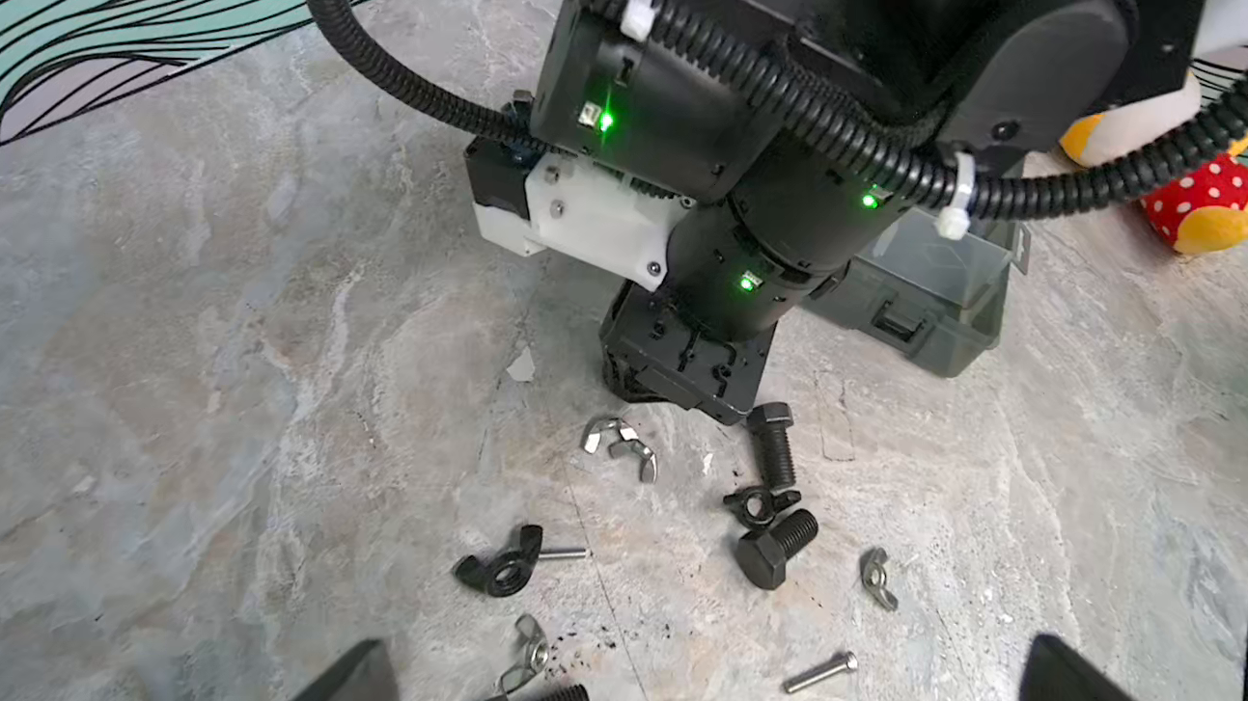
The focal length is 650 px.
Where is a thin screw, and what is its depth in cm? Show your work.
Pixel: (842, 664)
Opposite edges: (782, 685), (856, 658)
Span in pixels = sqrt((856 - 782)**2 + (685 - 658)**2) = 79 px
True span ~ 3.7 cm
Distance from the camera = focal length * true span / span in pixels = 650 * 3.7 / 79 = 30.4 cm
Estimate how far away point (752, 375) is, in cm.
27.3
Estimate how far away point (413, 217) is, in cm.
40.2
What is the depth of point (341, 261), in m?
0.374
